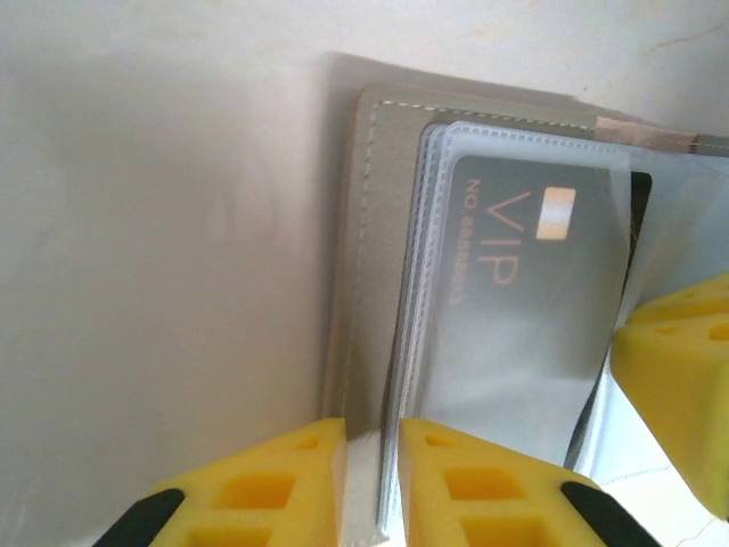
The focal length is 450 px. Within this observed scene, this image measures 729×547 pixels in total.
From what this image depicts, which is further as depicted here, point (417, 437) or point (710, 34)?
point (710, 34)

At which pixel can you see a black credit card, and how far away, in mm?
[513,296], 96 mm

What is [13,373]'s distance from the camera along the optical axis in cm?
7.0

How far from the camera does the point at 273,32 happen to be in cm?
7.2

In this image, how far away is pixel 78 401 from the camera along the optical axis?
0.075 m

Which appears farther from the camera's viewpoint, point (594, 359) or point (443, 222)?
point (594, 359)

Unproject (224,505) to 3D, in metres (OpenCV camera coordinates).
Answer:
(-0.020, 0.033, 0.063)

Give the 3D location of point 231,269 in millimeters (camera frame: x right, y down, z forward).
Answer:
(-24, -1, 79)

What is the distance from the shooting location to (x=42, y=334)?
0.230 feet

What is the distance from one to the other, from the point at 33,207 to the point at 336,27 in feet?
0.182

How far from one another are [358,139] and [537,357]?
6.6 centimetres

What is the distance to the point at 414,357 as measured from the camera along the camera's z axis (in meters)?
0.092

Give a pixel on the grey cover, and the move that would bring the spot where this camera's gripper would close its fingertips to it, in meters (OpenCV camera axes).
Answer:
(376, 228), offset (0.001, -0.043, -0.011)

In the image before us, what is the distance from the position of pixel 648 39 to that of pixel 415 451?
0.108 m

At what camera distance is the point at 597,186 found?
9.7 centimetres

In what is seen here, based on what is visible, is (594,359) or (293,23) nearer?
(293,23)

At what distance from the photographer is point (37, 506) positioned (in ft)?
0.252

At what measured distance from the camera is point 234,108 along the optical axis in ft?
0.238

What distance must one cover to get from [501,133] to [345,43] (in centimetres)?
3.3
